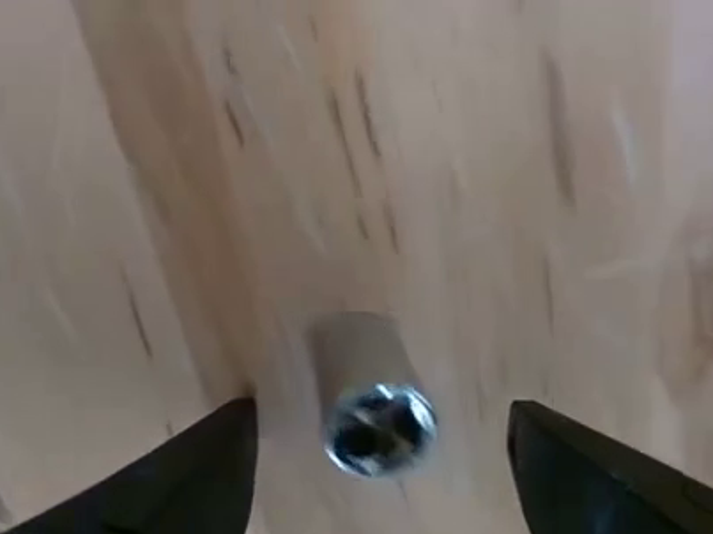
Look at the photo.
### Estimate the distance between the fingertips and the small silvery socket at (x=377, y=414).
0.027 metres.

